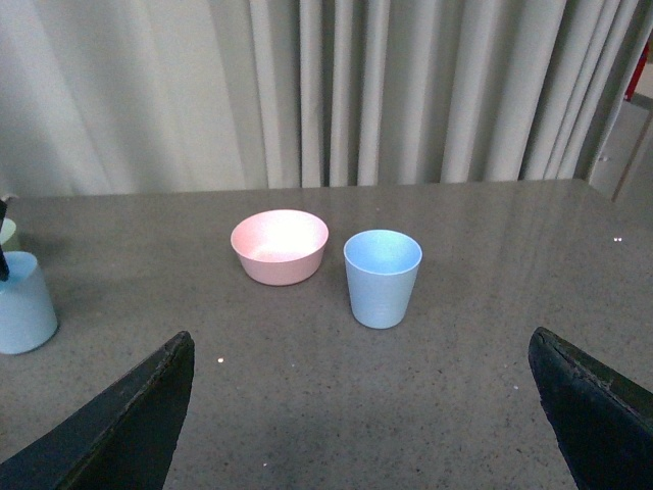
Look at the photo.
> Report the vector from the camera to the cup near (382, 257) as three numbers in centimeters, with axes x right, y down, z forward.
[6.1, 0.9, 44.7]
